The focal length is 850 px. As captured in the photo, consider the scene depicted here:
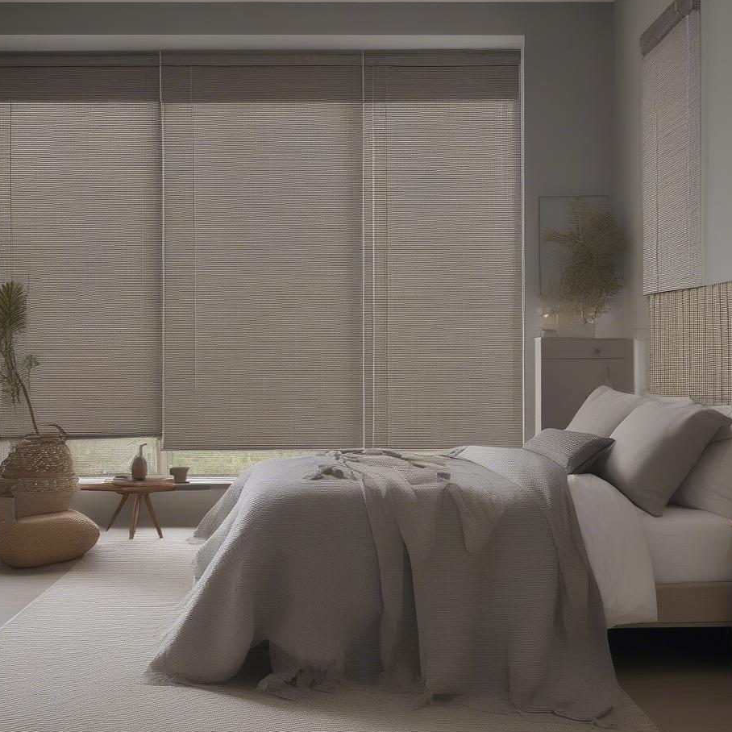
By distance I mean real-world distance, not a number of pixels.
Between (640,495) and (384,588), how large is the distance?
3.37 feet

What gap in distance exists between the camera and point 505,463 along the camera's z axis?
341 centimetres

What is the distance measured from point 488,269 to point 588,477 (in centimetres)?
278

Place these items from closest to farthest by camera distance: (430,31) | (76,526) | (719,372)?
1. (719,372)
2. (76,526)
3. (430,31)

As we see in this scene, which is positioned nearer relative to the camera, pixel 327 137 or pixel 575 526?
pixel 575 526

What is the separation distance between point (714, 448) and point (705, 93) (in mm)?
1875

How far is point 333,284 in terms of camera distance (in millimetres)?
5746

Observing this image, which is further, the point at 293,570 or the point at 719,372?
the point at 719,372

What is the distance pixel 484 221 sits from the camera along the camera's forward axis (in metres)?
5.80

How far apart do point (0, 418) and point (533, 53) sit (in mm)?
4287

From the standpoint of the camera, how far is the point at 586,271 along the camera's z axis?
5.21m

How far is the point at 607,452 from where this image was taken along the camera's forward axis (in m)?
3.43

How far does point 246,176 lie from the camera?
5.77m

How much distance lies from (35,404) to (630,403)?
3897 mm

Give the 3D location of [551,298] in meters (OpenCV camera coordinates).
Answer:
(1.20, -0.44, 5.51)

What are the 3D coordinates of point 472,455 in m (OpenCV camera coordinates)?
(0.49, 0.42, 3.93)

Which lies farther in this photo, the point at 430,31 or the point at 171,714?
the point at 430,31

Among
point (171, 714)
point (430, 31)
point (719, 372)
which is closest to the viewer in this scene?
point (171, 714)

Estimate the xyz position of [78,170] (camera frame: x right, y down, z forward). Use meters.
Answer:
(-1.94, -1.32, 5.77)

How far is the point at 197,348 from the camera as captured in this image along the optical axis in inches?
225

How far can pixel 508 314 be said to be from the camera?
18.9 feet

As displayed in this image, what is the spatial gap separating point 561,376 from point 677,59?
1.81m

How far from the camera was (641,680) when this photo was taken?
2902mm
